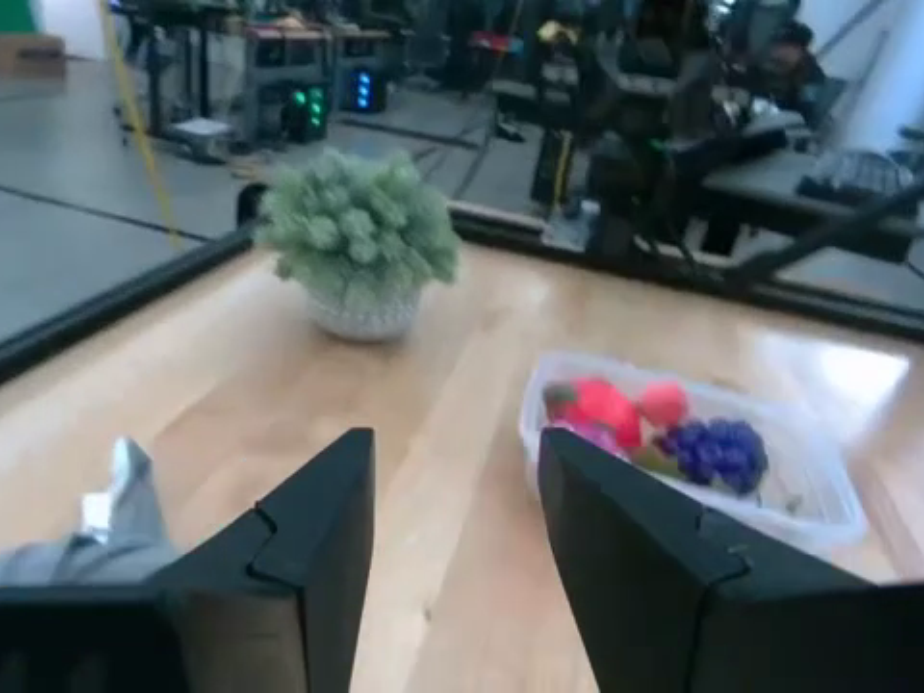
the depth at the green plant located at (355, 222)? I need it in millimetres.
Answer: 426 millimetres.
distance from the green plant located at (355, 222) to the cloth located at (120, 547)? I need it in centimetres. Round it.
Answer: 25 centimetres.
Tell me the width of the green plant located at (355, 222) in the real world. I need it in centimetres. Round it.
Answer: 13 centimetres.
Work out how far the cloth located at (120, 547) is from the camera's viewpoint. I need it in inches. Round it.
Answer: 10 inches.
